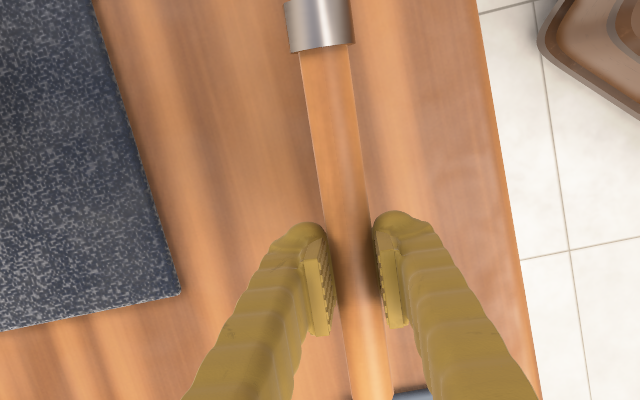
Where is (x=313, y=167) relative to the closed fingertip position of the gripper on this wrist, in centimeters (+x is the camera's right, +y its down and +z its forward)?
(-1.9, -4.8, 7.3)

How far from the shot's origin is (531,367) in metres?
0.326

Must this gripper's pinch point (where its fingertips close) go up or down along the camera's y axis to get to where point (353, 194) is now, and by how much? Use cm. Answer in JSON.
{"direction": "up", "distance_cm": 3.1}

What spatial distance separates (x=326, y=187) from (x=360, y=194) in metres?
0.015

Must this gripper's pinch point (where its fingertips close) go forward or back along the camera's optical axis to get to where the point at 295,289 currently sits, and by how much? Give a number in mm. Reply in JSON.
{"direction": "back", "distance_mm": 46}

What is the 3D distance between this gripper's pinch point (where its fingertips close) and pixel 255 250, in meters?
0.103

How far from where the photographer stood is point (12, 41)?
0.958ft

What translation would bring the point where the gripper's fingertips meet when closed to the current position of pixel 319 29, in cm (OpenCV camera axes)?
(-1.6, -9.3, -3.8)

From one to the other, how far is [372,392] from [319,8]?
0.542 feet

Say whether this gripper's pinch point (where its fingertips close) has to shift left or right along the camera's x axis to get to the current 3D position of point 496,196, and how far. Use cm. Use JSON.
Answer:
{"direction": "right", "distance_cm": 8.8}

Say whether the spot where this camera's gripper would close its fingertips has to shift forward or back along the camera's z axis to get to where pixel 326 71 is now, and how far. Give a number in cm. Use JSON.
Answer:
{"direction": "back", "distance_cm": 3.1}

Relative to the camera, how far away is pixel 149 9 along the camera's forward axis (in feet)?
0.954

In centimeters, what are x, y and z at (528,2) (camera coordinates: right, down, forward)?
(38.9, -36.9, 96.0)

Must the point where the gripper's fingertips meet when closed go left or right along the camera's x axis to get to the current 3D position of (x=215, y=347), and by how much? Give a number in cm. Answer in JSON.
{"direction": "left", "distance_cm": 4.4}

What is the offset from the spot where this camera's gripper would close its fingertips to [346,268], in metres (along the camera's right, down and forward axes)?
(-0.004, 0.001, -0.012)

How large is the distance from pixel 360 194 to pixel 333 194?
0.038 feet

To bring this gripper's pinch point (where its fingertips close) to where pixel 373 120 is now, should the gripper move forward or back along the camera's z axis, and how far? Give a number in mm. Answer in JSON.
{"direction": "forward", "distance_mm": 65}

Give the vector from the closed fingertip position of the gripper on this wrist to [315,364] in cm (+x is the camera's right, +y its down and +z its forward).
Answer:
(-1.8, 7.8, 10.2)

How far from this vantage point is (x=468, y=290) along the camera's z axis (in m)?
0.153

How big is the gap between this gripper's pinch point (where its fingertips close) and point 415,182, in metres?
0.091
